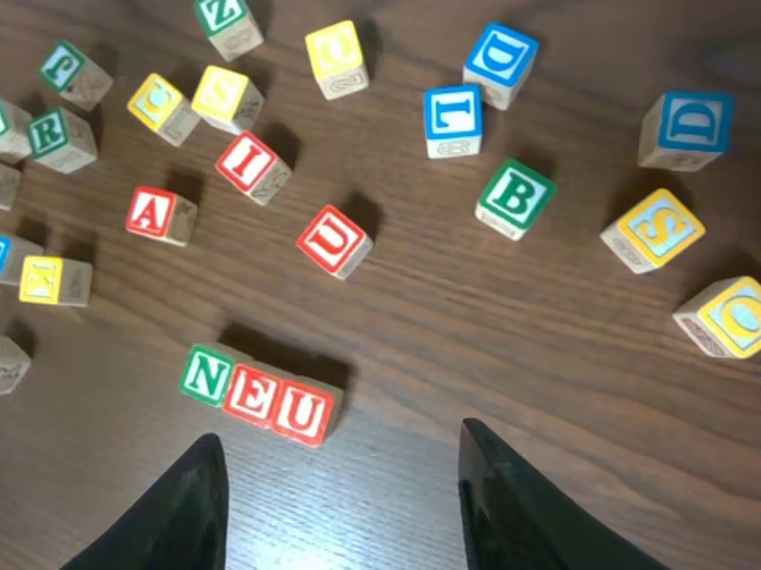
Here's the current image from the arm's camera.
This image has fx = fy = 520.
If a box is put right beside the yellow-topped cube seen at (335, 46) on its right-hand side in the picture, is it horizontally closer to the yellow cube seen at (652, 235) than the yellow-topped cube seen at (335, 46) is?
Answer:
yes
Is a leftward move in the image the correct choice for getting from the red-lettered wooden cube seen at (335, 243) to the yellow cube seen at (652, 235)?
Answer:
no
